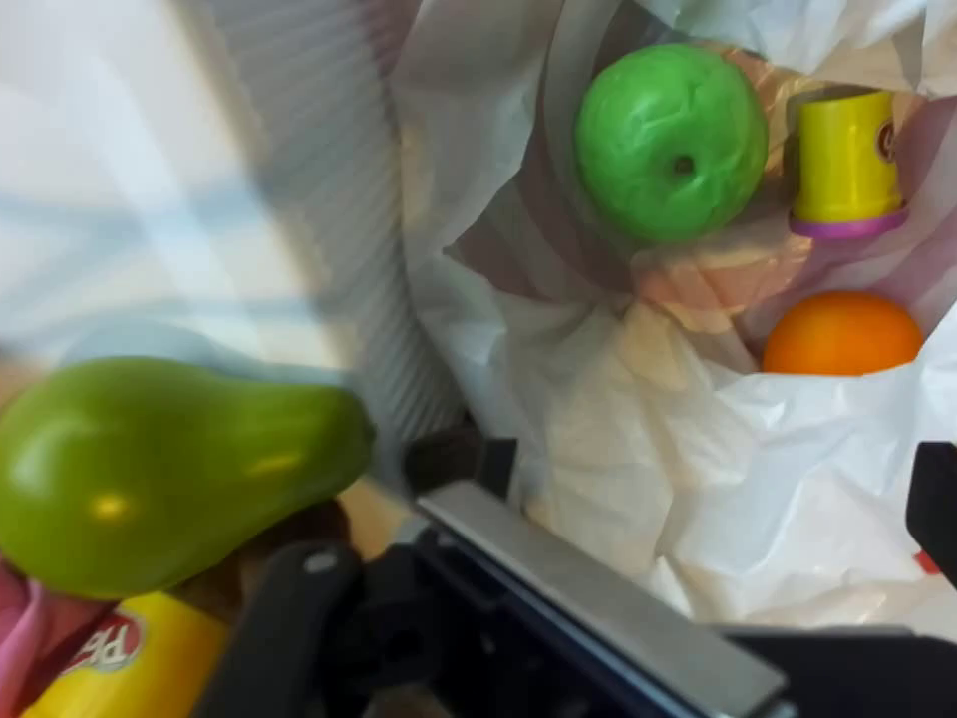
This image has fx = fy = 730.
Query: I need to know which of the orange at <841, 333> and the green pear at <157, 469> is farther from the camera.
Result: the orange
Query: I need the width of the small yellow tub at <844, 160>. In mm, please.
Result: 39 millimeters
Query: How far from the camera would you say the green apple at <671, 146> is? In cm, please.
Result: 27.3 centimeters
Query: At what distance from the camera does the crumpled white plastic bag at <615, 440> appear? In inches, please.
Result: 11.8 inches
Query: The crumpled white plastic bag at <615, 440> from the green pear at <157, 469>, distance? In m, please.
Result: 0.168 meters
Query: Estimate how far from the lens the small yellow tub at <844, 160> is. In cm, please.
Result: 31.0 centimeters
